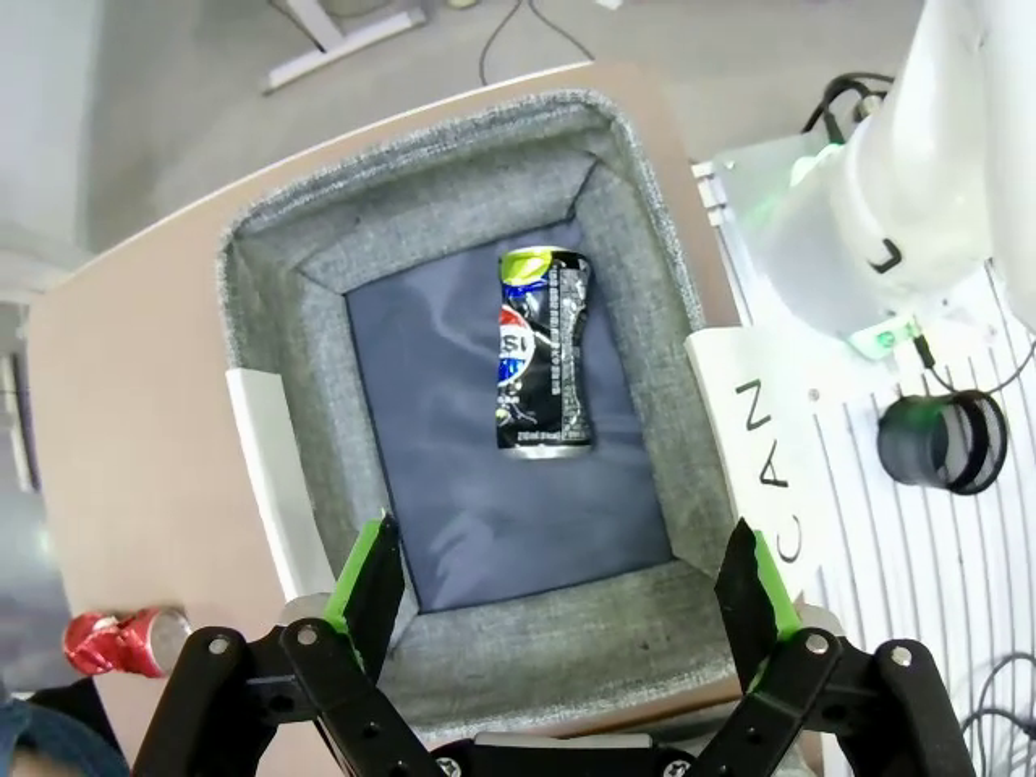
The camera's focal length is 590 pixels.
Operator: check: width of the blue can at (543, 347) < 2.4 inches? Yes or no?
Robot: Yes
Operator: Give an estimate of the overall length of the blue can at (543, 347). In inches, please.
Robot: 4.3 inches
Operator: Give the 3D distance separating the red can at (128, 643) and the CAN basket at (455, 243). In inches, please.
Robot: 14.8 inches
